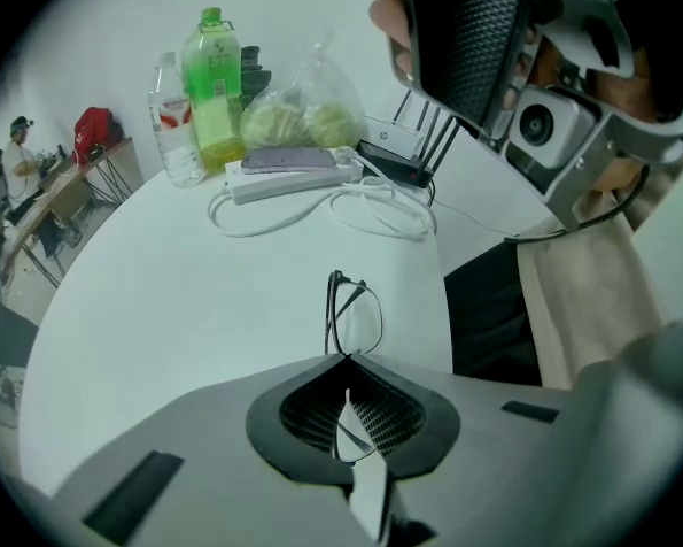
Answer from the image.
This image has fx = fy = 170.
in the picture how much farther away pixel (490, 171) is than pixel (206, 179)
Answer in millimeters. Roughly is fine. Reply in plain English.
Approximately 136 mm.
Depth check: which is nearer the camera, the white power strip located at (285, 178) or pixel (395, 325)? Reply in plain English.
Pixel (395, 325) is the nearer one.
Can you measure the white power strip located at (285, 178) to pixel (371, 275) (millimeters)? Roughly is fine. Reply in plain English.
That's roughly 191 mm.
